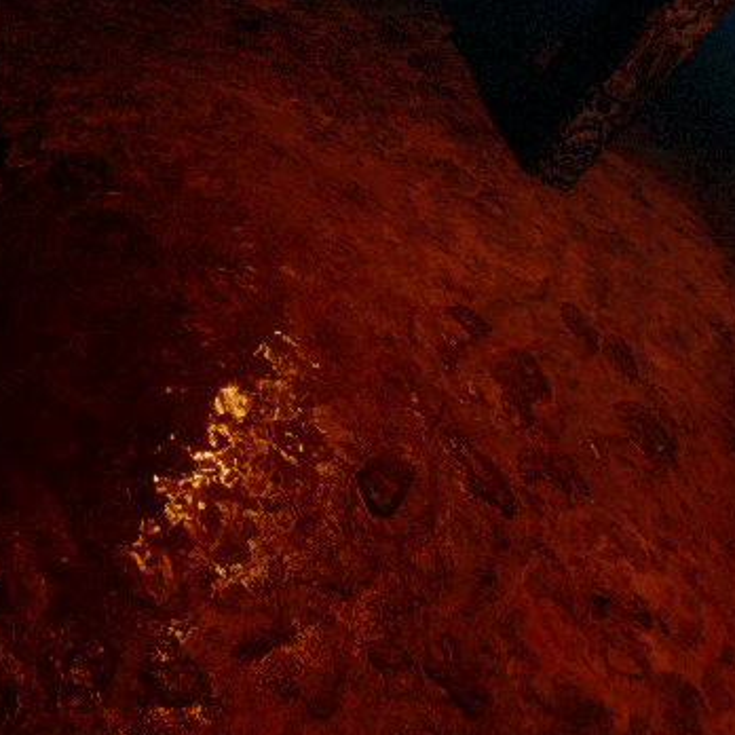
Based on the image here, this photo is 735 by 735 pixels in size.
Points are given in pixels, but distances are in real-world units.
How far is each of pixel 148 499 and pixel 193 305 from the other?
1.51ft

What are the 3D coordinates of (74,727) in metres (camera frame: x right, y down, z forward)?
(-0.43, 0.52, 0.98)

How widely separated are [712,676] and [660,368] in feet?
3.53

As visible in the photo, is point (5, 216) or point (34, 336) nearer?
point (34, 336)

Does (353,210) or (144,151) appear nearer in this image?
(144,151)

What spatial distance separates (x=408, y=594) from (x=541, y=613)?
0.33m

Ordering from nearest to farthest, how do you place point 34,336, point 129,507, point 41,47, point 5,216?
point 129,507
point 34,336
point 5,216
point 41,47

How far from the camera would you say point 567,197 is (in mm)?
3155

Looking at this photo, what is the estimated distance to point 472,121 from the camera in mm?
3227

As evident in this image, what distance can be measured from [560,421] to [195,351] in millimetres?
1079

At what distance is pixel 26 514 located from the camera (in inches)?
43.2

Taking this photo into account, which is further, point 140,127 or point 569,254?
point 569,254

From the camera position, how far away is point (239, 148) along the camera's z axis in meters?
1.96

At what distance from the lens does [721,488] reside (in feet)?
7.33

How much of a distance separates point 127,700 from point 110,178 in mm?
1142

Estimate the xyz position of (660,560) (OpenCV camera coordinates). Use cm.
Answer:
(71, 47, 186)

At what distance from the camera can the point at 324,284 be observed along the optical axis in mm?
1743

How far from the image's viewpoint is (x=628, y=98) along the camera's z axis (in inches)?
112

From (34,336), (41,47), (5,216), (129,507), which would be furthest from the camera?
(41,47)

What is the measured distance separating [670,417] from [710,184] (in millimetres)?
2585

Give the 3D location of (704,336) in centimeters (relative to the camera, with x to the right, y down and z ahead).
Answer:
(129, -14, 286)

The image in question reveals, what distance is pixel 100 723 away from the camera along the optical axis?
0.99 m

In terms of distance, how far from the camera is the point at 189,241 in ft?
5.11
